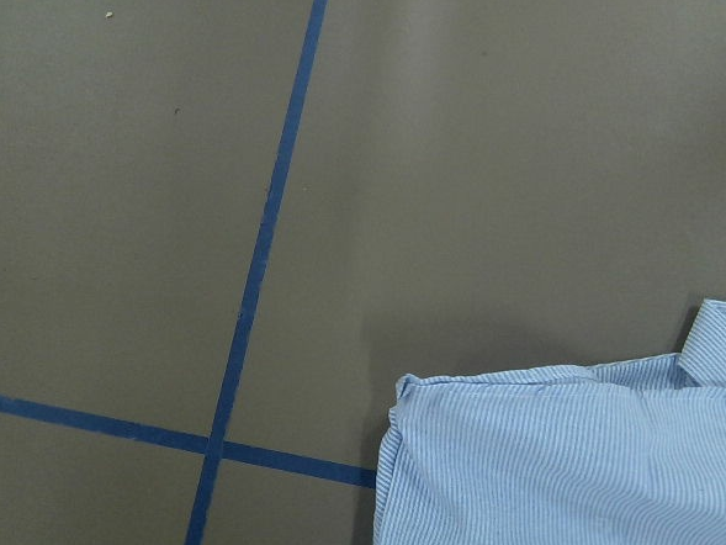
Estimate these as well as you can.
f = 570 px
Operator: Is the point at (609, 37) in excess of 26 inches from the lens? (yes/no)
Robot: no
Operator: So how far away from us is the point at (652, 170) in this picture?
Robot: around 14.1 inches
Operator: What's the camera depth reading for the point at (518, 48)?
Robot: around 15.2 inches
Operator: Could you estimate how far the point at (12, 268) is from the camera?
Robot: around 14.8 inches
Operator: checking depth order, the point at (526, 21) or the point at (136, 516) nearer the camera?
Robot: the point at (136, 516)
